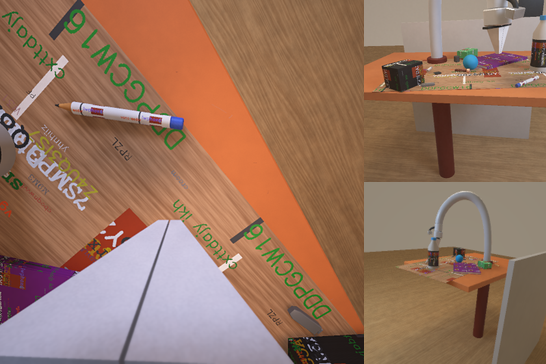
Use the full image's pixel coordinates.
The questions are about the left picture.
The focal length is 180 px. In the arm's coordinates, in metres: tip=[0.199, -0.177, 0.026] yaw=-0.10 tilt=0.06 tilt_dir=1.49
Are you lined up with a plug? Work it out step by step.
Plug: pixel (305, 319)
Going straight down, the gripper lands at: (178, 189)
Error right in the image ≈ 0.146 m
Error up in the image ≈ -0.152 m
Image right, in the arm's axes = (cos(yaw), sin(yaw)) = (cos(-0.10), sin(-0.10)) = (0.995, -0.100)
Image up, in the arm's axes = (-sin(yaw), cos(yaw)) = (0.100, 0.995)
Move = error right × image right + error up × image up = 0.146 × (0.995, -0.100) + (-0.152) × (0.100, 0.995) = (0.130, -0.166) m
Goal = tip + move = (0.199, -0.177) + (0.130, -0.166) = (0.329, -0.343) m
Length of the move = √(0.130² + (-0.166)²) = 0.211 m
Lined up (within 0.02 m)? 0.211 ≥ 0.02, so no
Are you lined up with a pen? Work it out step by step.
Pen: pixel (124, 115)
Going straight down, the gripper lands at: (178, 189)
Error right in the image ≈ -0.048 m
Error up in the image ≈ 0.073 m
Image right, in the arm's axes = (cos(yaw), sin(yaw)) = (cos(-0.10), sin(-0.10)) = (0.995, -0.100)
Image up, in the arm's axes = (-sin(yaw), cos(yaw)) = (0.100, 0.995)
Move = error right × image right + error up × image up = -0.048 × (0.995, -0.100) + 0.073 × (0.100, 0.995) = (-0.040, 0.077) m
Goal = tip + move = (0.199, -0.177) + (-0.040, 0.077) = (0.159, -0.100) m
Length of the move = √((-0.040)² + 0.077²) = 0.087 m
Lined up (within 0.02 m)? 0.087 ≥ 0.02, so no
